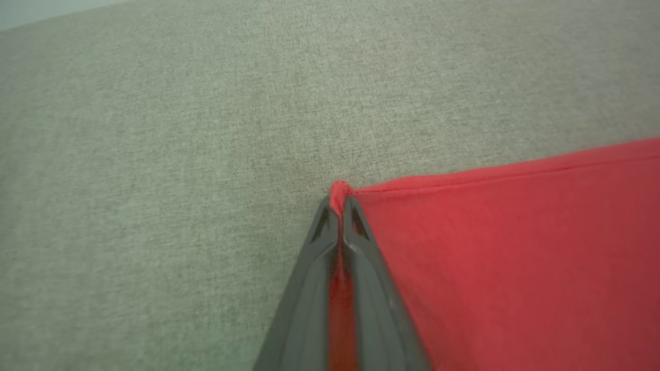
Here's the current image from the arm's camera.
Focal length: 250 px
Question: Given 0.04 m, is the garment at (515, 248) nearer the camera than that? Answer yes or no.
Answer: no

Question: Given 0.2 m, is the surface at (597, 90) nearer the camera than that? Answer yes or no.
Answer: yes

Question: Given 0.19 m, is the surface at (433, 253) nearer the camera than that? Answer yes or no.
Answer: yes

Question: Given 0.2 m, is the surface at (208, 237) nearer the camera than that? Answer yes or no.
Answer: yes

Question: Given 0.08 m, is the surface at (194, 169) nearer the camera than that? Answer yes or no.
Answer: no

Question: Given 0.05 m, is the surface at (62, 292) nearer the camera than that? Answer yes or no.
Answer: no

